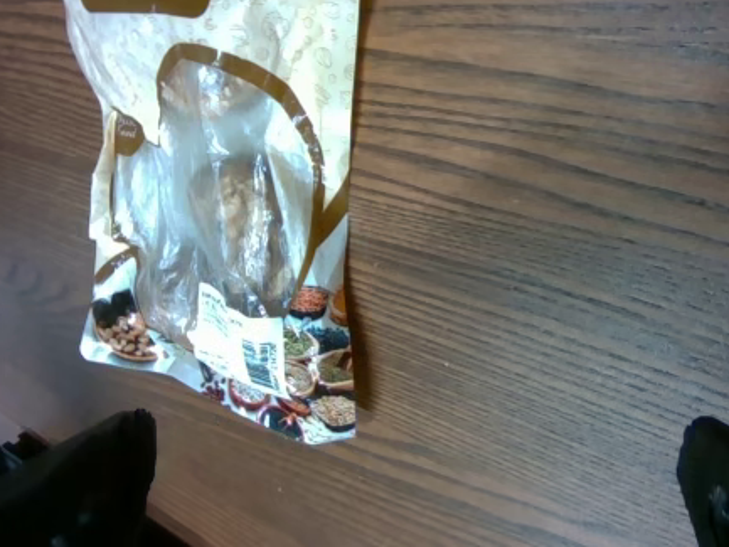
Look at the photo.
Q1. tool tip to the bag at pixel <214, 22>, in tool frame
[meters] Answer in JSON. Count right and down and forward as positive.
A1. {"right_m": -0.064, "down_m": -0.063, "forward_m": 0.108}

